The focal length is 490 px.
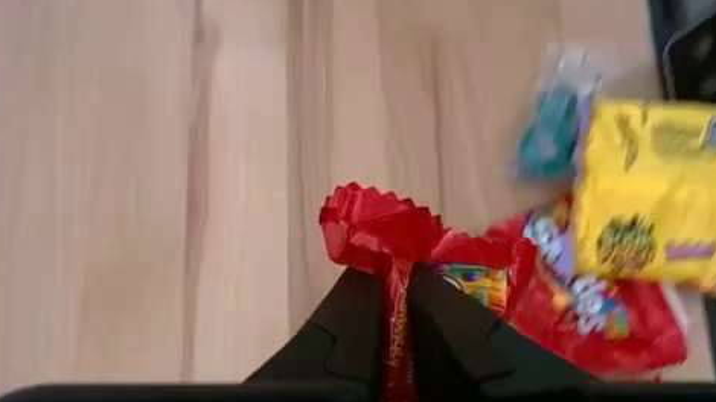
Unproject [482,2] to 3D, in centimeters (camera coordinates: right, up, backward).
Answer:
(6.3, 10.1, -25.1)

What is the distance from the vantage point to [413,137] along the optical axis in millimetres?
235

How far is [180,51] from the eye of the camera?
24.5 cm

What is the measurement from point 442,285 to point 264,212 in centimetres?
14.9

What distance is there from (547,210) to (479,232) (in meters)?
0.03

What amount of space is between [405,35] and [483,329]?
7.92 inches

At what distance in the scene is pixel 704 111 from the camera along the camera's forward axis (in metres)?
0.21

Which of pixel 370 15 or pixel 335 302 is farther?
pixel 370 15

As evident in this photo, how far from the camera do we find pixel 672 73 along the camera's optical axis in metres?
0.23

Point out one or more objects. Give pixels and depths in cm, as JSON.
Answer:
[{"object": "red candy packet", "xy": [381, 230], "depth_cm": 10.3}, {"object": "yellow packet", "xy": [663, 194], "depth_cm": 20.6}]

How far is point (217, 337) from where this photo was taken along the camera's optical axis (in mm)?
215

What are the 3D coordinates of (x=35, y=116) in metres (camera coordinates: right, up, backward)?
(-0.158, 0.042, -0.238)

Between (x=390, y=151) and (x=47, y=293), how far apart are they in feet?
0.56

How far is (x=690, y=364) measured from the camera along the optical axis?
0.694ft

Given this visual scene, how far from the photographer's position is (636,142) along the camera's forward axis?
8.26 inches

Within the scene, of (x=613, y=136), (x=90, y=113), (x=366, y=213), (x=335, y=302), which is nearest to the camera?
(x=335, y=302)

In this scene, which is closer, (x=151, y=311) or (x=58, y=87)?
(x=151, y=311)

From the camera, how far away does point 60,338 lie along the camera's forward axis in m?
0.21
